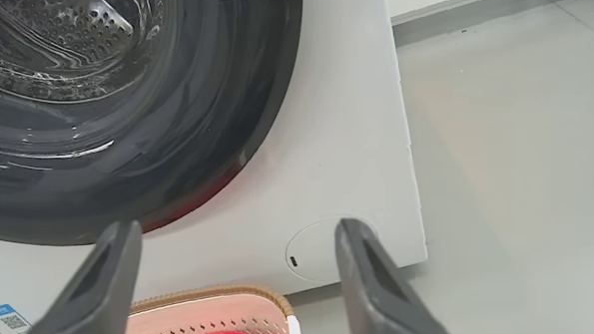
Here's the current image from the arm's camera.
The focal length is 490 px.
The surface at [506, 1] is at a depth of one thousand two hundred eight millimetres.
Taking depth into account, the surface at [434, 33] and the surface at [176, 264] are eight hundred seventy-seven millimetres apart.
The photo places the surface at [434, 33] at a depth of one thousand one hundred ninety-four millimetres.
